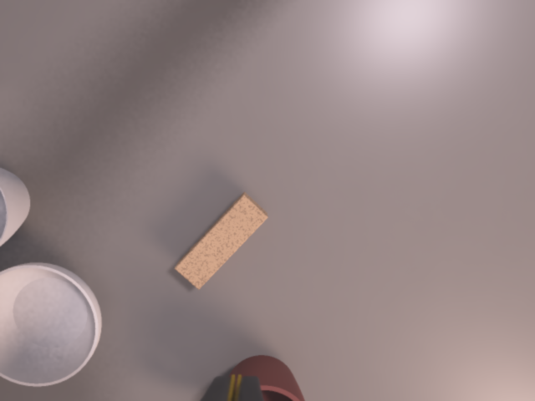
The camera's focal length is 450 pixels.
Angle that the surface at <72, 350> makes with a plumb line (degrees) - 52 degrees
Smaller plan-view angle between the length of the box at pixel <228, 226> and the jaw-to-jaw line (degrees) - 46 degrees
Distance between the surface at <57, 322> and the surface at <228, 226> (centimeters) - 18.2 cm
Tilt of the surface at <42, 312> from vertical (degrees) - 90 degrees
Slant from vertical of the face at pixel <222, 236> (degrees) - 90 degrees
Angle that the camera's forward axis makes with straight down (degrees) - 8 degrees
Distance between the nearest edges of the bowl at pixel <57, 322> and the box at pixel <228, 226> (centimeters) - 7.2 cm
